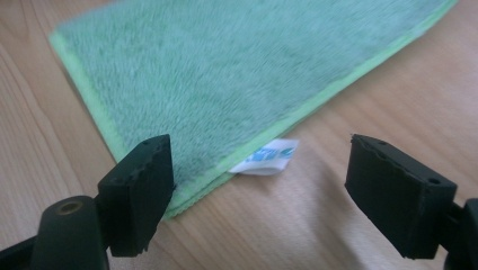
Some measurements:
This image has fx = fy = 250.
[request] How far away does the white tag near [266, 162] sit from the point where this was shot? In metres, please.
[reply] 0.112 metres
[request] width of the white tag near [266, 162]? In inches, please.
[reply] 0.5 inches
